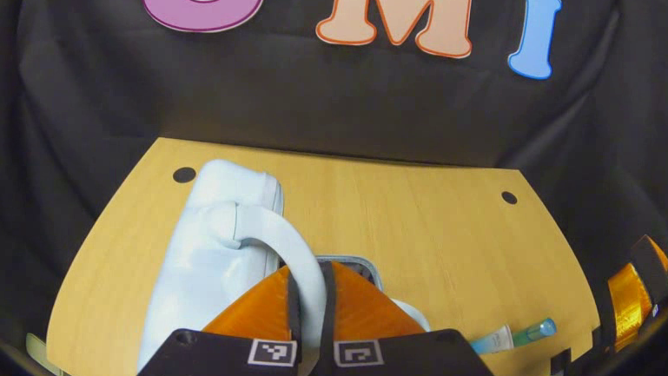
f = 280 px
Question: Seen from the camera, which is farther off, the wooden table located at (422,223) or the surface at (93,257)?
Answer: the wooden table located at (422,223)

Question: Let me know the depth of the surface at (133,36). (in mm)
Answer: 368 millimetres

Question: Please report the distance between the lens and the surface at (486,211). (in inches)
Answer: 25.6 inches

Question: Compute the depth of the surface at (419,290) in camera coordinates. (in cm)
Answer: 46.3 centimetres

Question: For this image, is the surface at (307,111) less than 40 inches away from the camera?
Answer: yes

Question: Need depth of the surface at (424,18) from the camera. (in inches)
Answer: 16.7 inches

